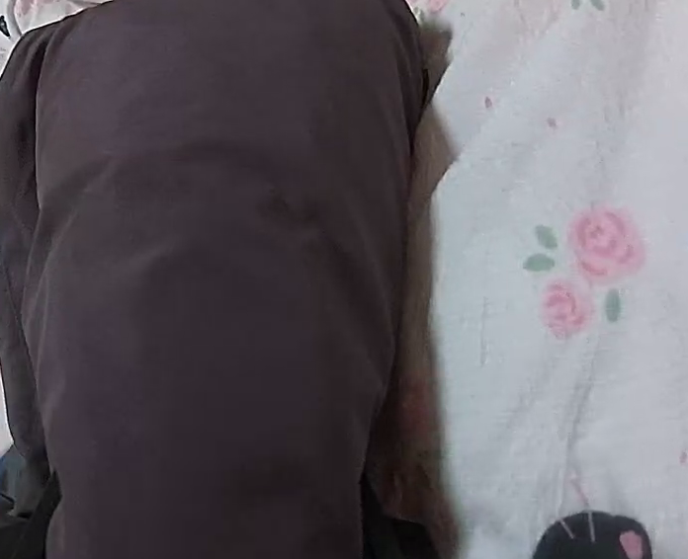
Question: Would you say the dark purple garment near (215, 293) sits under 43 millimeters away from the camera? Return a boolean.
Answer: false

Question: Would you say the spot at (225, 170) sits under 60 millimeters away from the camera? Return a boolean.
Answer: false

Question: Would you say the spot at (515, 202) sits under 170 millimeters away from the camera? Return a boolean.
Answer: true

